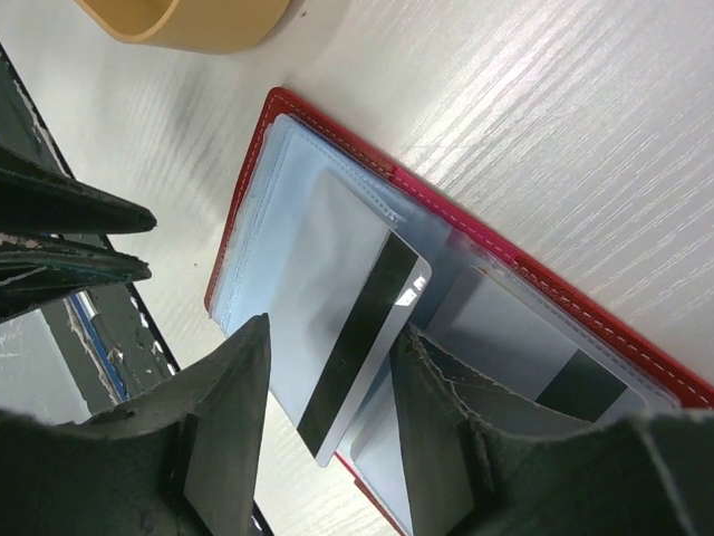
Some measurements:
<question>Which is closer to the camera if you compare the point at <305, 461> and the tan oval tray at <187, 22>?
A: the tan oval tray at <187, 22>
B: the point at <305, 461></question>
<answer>A</answer>
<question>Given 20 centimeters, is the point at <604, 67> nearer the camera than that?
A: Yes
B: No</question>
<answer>A</answer>
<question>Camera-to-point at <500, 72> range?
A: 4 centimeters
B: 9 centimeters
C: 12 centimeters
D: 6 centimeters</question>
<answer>C</answer>
